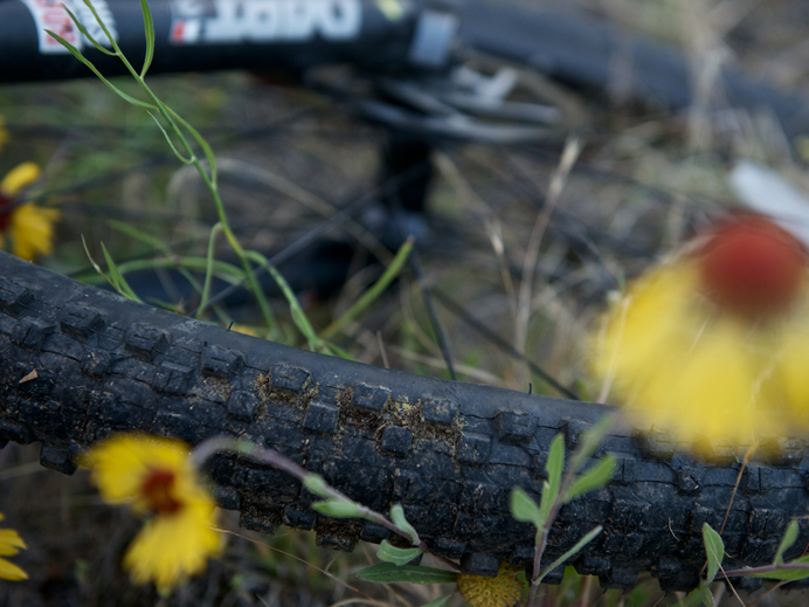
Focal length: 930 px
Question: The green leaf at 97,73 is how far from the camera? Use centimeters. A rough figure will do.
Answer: 39 centimeters.

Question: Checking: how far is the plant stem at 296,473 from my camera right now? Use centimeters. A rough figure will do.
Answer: 31 centimeters.

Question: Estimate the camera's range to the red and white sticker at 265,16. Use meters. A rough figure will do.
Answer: 0.54 meters.

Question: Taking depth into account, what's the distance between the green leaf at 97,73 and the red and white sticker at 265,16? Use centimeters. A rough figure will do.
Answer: 17 centimeters.

